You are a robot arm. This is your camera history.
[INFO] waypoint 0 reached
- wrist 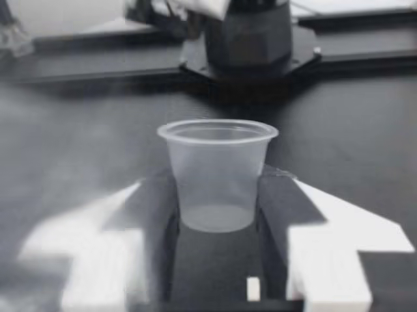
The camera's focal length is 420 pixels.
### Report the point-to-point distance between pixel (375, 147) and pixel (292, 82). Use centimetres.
16.8 cm

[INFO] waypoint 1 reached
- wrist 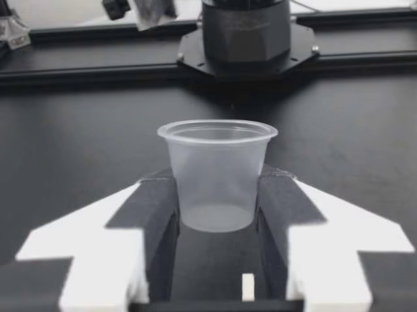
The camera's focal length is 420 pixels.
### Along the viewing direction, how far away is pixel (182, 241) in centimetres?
34.5 cm

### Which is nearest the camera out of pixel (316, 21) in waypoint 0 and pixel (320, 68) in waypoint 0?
pixel (320, 68) in waypoint 0

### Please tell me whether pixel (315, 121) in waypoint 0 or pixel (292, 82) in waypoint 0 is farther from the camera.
pixel (292, 82) in waypoint 0

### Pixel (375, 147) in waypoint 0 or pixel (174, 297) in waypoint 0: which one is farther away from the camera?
pixel (375, 147) in waypoint 0

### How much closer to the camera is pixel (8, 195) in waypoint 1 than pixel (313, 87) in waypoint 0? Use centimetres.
11.8 cm

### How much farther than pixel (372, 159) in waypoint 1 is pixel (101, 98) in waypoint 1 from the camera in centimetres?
14.8 cm

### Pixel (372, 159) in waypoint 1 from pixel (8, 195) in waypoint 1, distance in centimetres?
35.9 cm

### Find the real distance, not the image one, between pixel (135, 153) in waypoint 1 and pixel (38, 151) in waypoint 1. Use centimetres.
11.4 cm

